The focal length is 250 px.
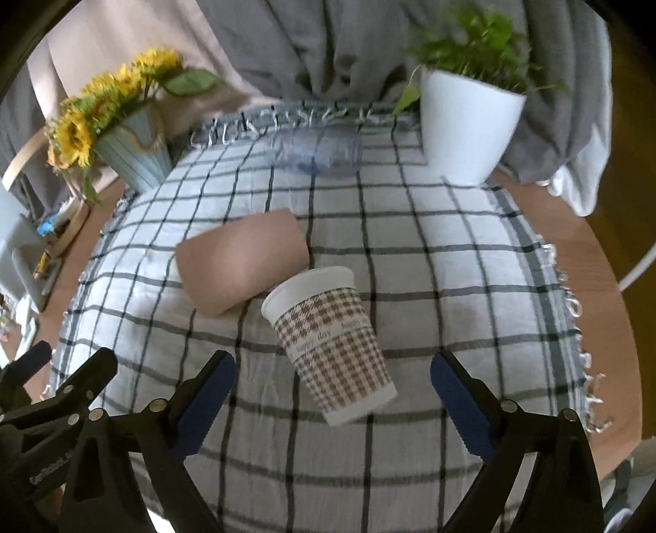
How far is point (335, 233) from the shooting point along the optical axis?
0.265 m

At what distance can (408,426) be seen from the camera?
0.531 feet

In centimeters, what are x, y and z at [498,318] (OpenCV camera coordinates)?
(15.6, 3.5, 19.8)

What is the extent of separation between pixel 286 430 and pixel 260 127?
1.587 ft

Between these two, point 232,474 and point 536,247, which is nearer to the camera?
point 232,474

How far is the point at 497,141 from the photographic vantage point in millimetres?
229

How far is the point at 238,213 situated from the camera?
29.8 centimetres

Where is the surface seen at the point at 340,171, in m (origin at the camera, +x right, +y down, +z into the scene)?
(0.012, -0.143, 0.307)

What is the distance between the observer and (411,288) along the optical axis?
223mm

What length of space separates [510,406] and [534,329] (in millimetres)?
187

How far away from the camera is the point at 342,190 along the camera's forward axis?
11.94 inches

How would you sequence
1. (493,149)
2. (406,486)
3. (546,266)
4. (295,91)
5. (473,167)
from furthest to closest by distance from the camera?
(295,91) → (473,167) → (493,149) → (546,266) → (406,486)

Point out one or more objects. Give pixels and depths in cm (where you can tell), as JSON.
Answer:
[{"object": "white plant pot", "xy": [468, 127], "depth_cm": 22.2}, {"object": "clear plastic bottle", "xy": [316, 152]}]

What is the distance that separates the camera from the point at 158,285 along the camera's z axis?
24.9 centimetres

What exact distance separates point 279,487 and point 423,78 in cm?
42.7

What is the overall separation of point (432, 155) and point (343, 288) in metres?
0.266

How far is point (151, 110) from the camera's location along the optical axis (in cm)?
27.2

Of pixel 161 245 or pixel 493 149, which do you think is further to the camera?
pixel 161 245
